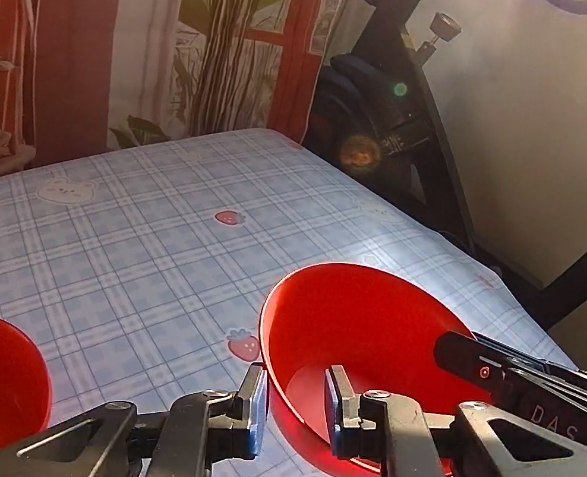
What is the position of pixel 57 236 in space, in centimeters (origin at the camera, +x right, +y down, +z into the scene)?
(-21.3, -0.4, 36.1)

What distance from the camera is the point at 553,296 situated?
622mm

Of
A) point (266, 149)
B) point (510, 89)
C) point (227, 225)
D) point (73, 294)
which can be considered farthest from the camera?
point (510, 89)

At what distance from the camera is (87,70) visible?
52.0 centimetres

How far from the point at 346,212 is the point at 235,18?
350 millimetres

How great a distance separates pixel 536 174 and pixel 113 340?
908mm

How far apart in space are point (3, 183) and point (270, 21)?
45.6 centimetres

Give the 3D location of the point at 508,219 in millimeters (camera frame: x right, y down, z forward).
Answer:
(497, -50, 945)

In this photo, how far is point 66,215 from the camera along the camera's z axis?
1.265 ft

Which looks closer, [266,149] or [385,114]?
[266,149]

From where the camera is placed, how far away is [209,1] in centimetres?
56.3

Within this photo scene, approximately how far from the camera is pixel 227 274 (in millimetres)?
375

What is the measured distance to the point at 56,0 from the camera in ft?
1.401

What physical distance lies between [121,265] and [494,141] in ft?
2.868

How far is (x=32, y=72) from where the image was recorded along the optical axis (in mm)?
469

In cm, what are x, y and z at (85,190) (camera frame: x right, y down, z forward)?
(-21.4, -5.1, 42.3)

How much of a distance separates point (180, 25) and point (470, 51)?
68.8 centimetres

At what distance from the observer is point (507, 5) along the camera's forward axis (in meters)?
0.815

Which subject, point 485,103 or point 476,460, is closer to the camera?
point 476,460

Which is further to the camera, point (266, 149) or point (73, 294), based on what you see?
point (266, 149)

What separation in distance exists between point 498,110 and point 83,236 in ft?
2.944

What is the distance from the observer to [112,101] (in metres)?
0.574

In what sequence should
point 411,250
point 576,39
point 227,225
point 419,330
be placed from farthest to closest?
point 576,39, point 411,250, point 227,225, point 419,330
